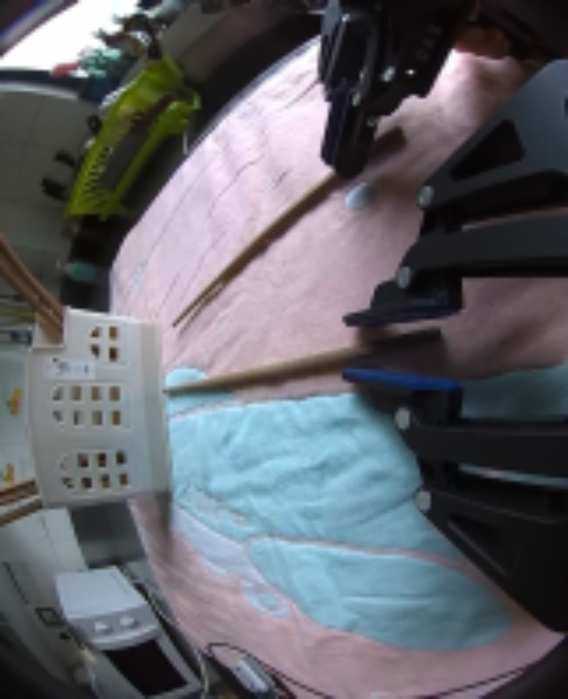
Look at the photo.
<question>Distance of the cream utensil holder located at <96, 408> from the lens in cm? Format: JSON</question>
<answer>{"answer_cm": 19.7}</answer>
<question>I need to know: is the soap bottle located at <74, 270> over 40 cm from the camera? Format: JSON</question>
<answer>{"answer": true}</answer>
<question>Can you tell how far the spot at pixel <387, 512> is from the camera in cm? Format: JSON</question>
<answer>{"answer_cm": 10.6}</answer>
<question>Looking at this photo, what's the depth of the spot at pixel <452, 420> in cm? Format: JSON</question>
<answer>{"answer_cm": 6.4}</answer>
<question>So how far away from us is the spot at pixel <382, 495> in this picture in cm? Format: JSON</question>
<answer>{"answer_cm": 11.0}</answer>
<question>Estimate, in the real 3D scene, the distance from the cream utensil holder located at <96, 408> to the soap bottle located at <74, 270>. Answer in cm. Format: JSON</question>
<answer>{"answer_cm": 82.1}</answer>
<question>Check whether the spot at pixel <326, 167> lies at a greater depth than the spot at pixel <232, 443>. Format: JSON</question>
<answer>{"answer": false}</answer>
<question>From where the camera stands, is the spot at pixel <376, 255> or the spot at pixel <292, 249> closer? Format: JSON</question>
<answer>{"answer": "spot at pixel <376, 255>"}</answer>
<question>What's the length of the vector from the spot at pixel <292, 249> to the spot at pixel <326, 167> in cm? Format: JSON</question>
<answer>{"answer_cm": 6.3}</answer>
